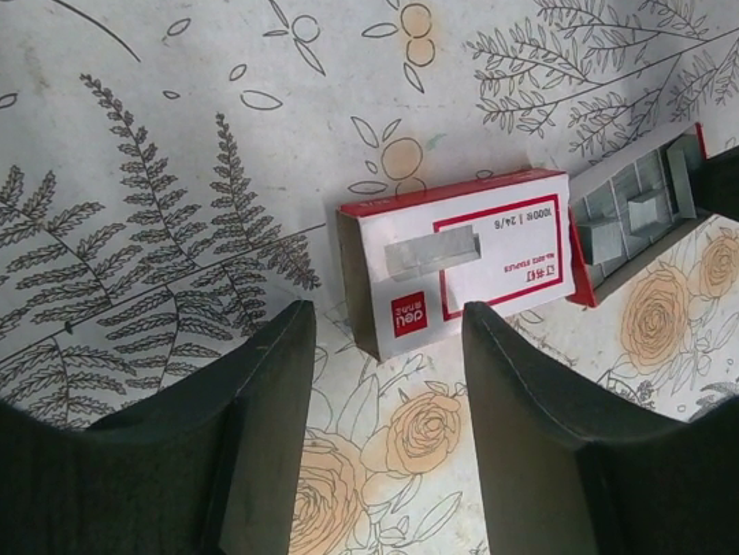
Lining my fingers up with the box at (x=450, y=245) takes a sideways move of 0.6 inches to the right.
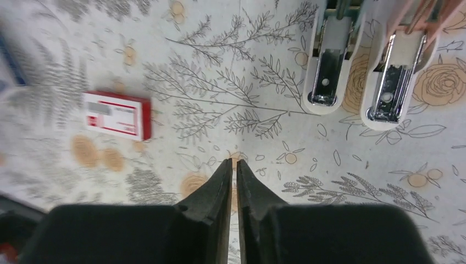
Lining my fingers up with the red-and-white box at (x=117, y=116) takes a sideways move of 4.2 inches to the left.
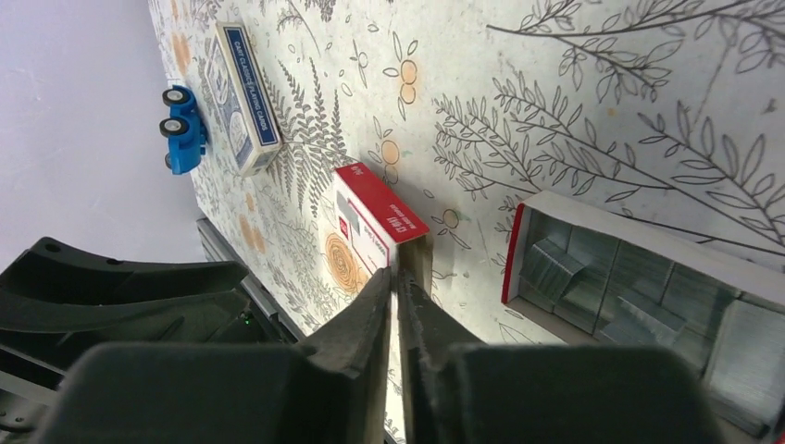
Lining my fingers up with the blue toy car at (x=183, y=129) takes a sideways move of 8.7 inches to the left.
